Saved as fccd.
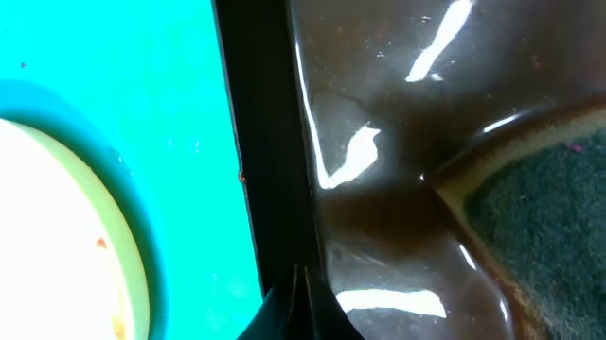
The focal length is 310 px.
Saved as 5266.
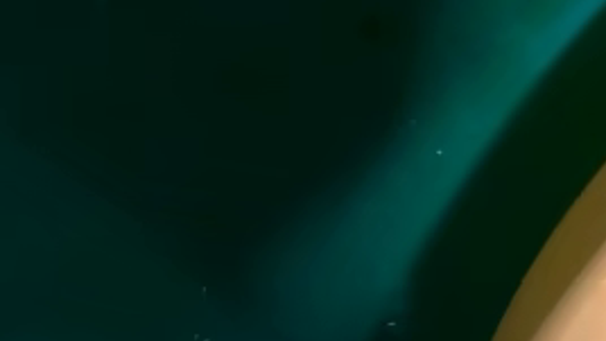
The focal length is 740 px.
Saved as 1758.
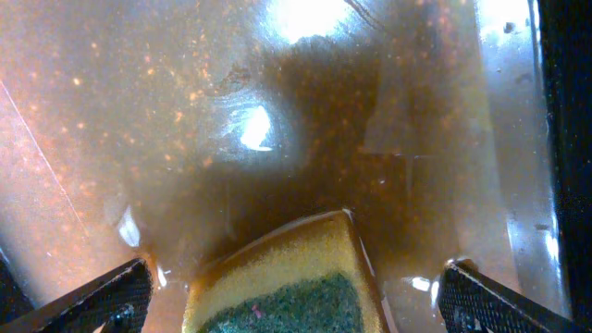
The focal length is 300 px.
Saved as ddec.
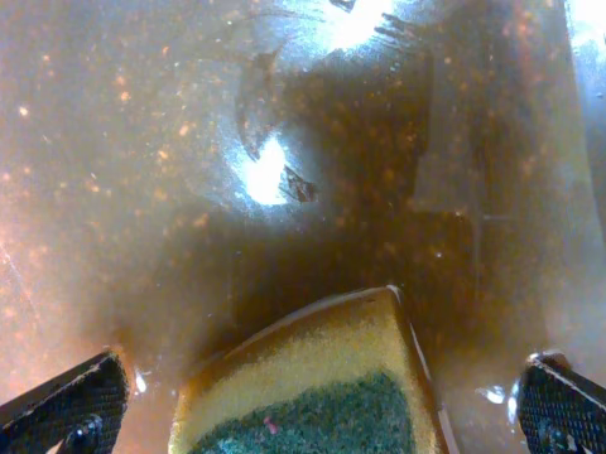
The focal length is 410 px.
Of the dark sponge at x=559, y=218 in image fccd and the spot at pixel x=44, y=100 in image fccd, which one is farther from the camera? spot at pixel x=44, y=100 in image fccd
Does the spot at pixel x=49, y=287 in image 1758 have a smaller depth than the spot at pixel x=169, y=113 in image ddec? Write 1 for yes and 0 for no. 0
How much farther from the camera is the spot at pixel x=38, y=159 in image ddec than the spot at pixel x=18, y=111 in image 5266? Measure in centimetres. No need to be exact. 2
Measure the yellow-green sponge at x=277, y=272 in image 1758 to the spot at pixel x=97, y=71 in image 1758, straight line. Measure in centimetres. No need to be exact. 8
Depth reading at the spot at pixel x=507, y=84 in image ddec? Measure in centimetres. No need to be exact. 8
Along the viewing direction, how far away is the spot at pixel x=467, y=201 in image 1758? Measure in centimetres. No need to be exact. 9
